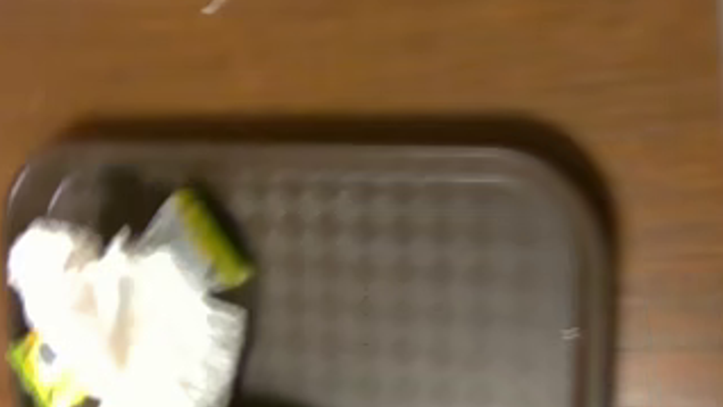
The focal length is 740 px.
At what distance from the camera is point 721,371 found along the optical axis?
0.26 m

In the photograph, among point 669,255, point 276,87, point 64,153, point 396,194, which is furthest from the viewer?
point 64,153

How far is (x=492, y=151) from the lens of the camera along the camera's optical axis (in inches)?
11.42

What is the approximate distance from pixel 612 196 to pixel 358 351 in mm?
132

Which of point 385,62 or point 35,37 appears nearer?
point 385,62

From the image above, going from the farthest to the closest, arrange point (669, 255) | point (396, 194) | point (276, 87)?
point (276, 87) > point (396, 194) > point (669, 255)

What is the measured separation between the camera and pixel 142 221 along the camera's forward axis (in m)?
0.38

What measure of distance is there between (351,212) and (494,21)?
0.332ft

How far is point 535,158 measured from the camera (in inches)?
11.41

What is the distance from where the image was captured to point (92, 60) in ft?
1.28

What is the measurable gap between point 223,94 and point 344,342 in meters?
0.13

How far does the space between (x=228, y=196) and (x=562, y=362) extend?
0.17 m

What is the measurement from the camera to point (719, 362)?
0.26 metres

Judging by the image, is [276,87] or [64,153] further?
[64,153]

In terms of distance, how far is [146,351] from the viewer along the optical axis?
33.0cm

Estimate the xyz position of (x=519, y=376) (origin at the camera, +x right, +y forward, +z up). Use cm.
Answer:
(6.6, 29.8, -7.2)

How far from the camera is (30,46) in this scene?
406 mm

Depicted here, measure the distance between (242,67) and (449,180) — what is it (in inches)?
4.42

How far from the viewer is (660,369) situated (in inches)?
10.74

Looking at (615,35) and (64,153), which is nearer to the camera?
(615,35)

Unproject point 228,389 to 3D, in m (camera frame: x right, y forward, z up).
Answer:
(-0.060, 0.352, -0.087)

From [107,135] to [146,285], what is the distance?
0.10m

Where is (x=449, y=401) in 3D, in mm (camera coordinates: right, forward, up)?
(38, 313, -85)
